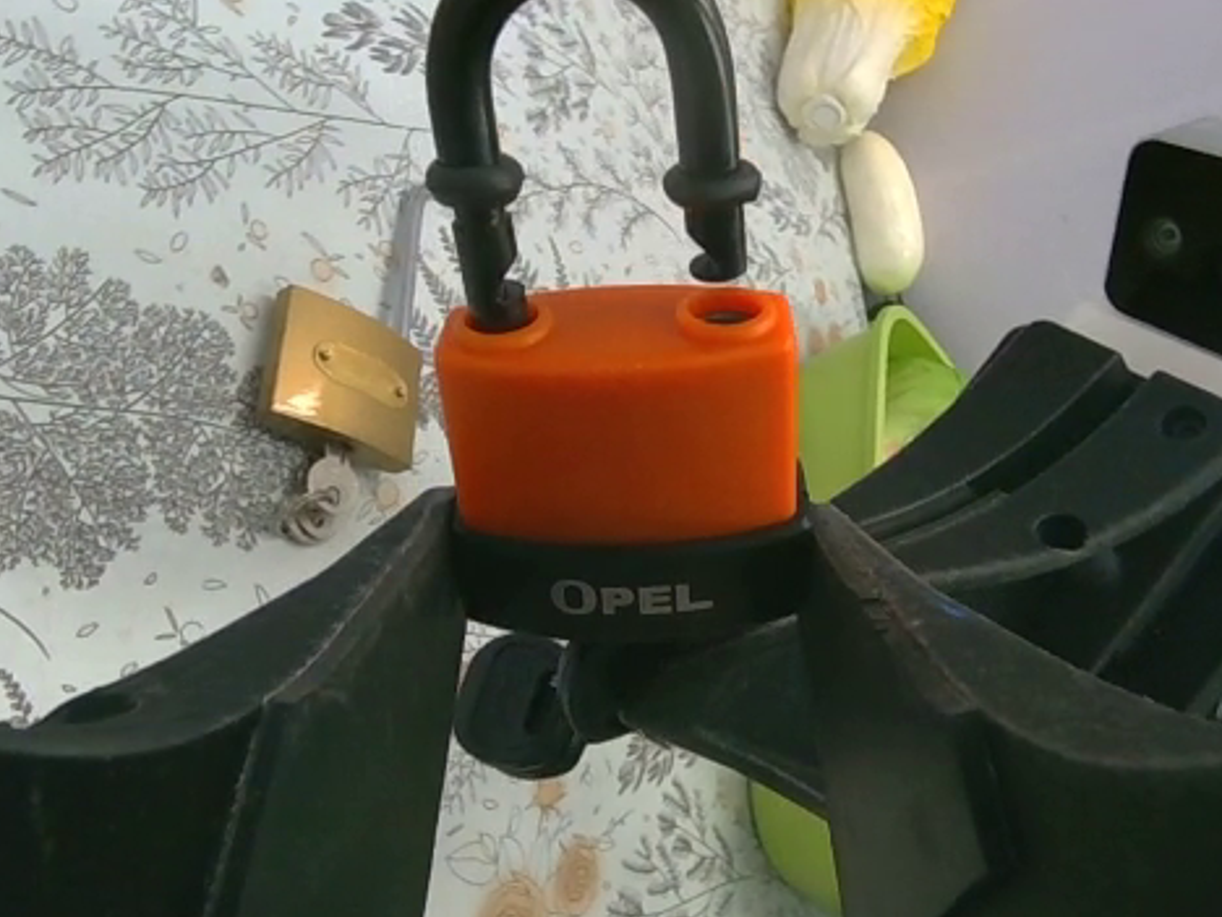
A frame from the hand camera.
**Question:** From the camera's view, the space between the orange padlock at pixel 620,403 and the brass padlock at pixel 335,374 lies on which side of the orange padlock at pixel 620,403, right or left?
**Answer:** Left.

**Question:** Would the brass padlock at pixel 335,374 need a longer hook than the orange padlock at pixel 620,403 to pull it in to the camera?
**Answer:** Yes.

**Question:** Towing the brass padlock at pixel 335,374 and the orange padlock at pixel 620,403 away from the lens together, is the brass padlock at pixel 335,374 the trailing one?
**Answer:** No.

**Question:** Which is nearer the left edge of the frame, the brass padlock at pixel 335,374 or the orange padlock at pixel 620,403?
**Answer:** The brass padlock.

